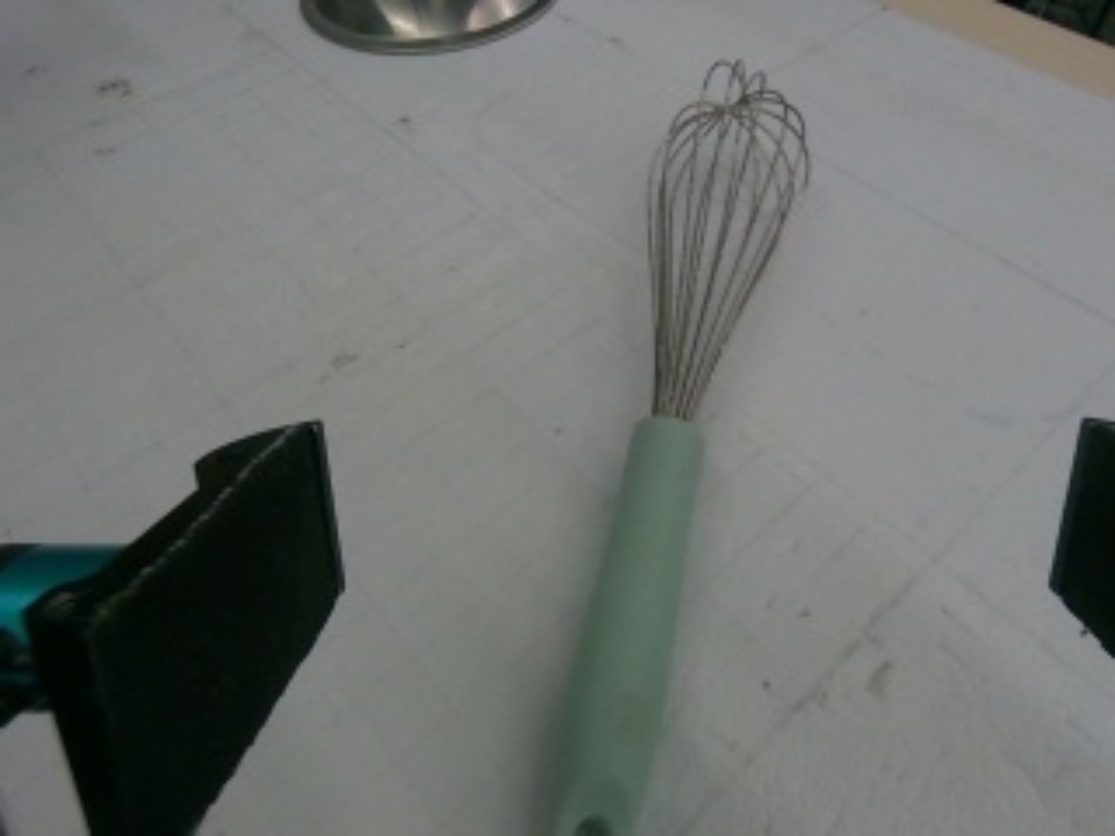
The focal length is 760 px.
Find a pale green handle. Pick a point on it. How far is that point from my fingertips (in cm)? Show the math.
Where the fingertips would meet: pixel (672, 461), depth ~ 11.2 cm
Pale green handle: pixel (621, 674), depth ~ 17.6 cm
Forward = object depth - fingertip depth = 17.6 - 11.2 = 6.4 cm
Right of the fingertips ~ -0.7 cm
Down from the fingertips ~ 5.3 cm
Straight-line distance = sqrt(forward**2 + right**2 + down**2) = sqrt(6.4**2 + (-0.7)**2 + 5.3**2) = 8.3 cm
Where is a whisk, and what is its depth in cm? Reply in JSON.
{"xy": [729, 172], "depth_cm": 32.2}
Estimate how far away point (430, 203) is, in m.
0.315
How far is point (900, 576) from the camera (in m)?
0.212
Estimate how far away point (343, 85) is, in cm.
37.0
